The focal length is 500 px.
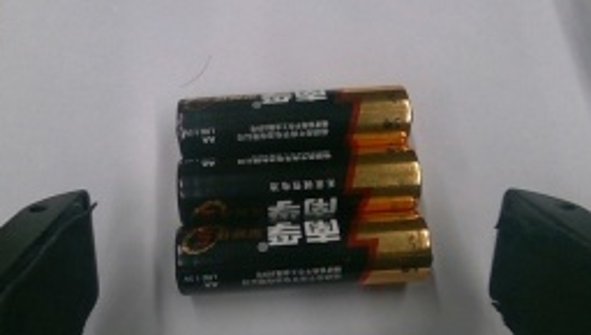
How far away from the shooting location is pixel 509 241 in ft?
0.282

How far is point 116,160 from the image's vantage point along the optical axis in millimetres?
114

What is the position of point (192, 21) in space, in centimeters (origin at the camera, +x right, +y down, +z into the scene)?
(-2.6, -3.7, 12.8)

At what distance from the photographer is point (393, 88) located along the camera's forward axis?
0.358 ft

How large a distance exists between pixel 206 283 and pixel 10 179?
55mm

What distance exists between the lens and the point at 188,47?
12.5 centimetres

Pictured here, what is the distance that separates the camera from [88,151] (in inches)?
4.50

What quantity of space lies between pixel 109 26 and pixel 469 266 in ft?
0.340

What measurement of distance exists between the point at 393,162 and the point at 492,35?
5.2 cm

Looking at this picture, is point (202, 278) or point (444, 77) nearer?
point (202, 278)

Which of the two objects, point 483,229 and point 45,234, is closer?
point 45,234

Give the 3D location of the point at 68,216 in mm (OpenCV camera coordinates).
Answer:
(-37, 8, 78)

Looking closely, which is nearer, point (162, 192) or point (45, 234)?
point (45, 234)

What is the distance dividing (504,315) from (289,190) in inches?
1.76

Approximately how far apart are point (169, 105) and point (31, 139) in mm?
34

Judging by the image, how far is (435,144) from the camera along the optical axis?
0.120 metres

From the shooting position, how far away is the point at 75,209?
8.0 centimetres

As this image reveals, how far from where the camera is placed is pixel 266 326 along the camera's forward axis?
0.103 m

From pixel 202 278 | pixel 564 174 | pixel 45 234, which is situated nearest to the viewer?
pixel 45 234

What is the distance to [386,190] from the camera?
101 millimetres

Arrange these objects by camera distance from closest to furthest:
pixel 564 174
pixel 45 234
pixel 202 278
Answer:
pixel 45 234
pixel 202 278
pixel 564 174

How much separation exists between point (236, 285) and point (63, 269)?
0.112 feet

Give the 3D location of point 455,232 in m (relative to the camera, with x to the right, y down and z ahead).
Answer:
(0.035, 0.014, 0.113)
